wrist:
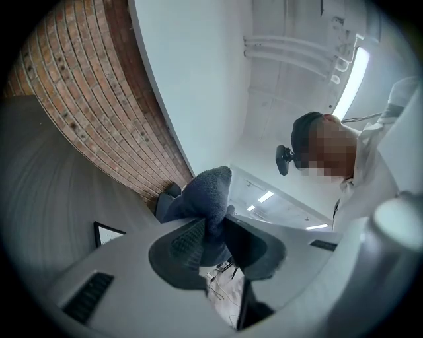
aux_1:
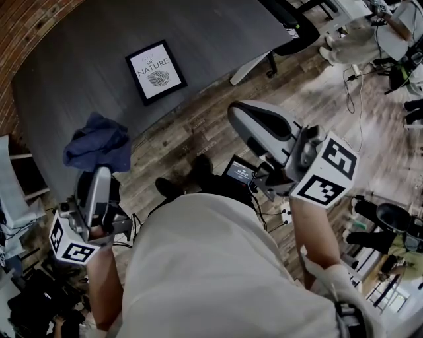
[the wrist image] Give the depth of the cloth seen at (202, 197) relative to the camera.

0.097 m

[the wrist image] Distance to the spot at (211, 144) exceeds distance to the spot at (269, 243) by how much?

1.344 m

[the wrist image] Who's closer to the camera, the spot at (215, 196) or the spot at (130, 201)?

The spot at (215, 196)

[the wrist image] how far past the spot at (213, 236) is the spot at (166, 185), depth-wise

1.146 m

